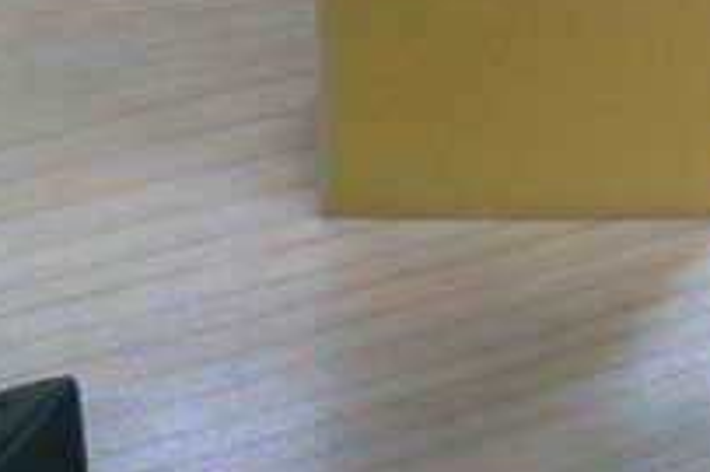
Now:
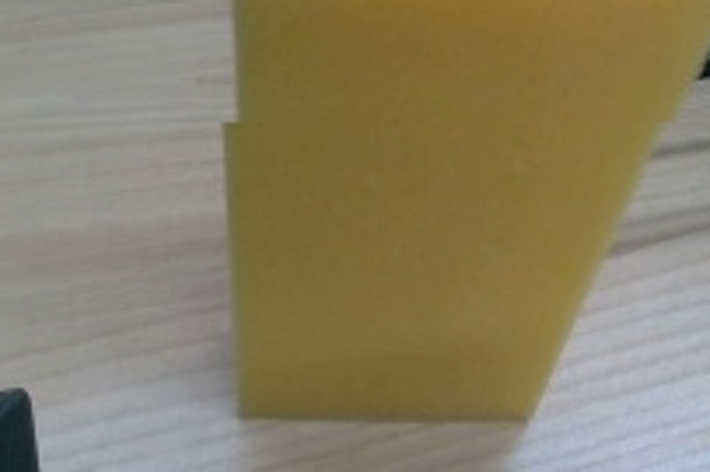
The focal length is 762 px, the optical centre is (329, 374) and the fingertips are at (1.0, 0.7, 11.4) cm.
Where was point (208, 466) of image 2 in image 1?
[282, 282]
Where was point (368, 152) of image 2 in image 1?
out of view
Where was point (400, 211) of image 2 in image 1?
out of view
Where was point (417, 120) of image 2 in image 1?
out of view
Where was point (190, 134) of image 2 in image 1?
out of view
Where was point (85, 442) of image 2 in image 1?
[113, 252]
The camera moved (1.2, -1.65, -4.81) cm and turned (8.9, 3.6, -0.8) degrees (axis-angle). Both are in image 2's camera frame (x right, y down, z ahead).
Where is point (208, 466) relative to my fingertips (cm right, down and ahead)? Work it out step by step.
In image 1: (282, 282)
Lens distortion: small
Without the rotation = (282, 282) rotated by (-8.9, -3.6, 0.8) degrees = (235, 400)
Shift in y = 400 - 466 = -66 px
Pixels from centre = 400 - 374 = 26 px
Depth = (focal length × move down - pixels from centre × move ahead) / shift = (762 × (-1.65) - 26 × (-4.81)) / (-66) = (-1257.3 - (-125.06)) / (-66) = -1132.24 / (-66) = 17.2 cm
Right of the camera = (x - centre x) × depth / focal length = (208 - 329) × 17.2 / 762 = -2.7 cm
Down from the camera = (y - centre y) × depth / focal length = (466 - 374) × 17.2 / 762 = 2.1 cm
From the fingertips = (right, down, depth) - fingertips = (-2.7, 2.1, 17.2) - (1.0, 0.7, 11.4) = (-3.7, 1.4, 5.8) cm
Between the fingers? no
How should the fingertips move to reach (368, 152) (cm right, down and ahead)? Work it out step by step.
In image 1: out of view, so can't triangulate
Depth ≈ 12.1 cm
Right of the camera = (x - centre x) × depth / focal length = (368 - 329) × 12.1 / 762 = 0.6 cm
Down from the camera = (y - centre y) × depth / focal length = (152 - 374) × 12.1 / 762 = -3.5 cm
From the fingertips = (right, down, depth) - fingertips = (0.6, -3.5, 12.1) - (1.0, 0.7, 11.4) = (-0.4, -4.2, 0.7) cm
Between the fingers? no
